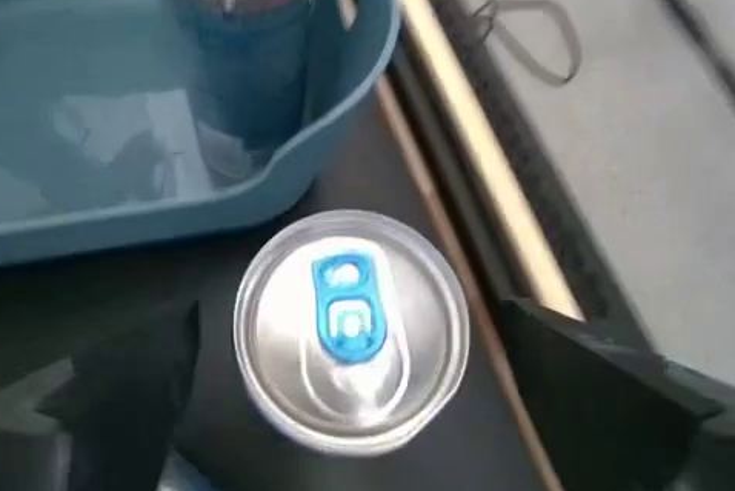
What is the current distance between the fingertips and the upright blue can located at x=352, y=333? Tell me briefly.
The separation between the fingertips and the upright blue can located at x=352, y=333 measures 0.4 cm.
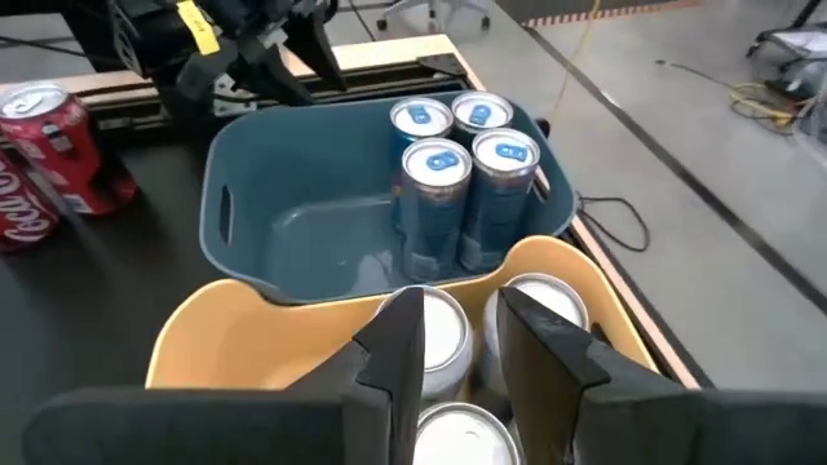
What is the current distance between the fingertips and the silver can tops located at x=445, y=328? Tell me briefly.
The separation between the fingertips and the silver can tops located at x=445, y=328 measures 13.7 cm.
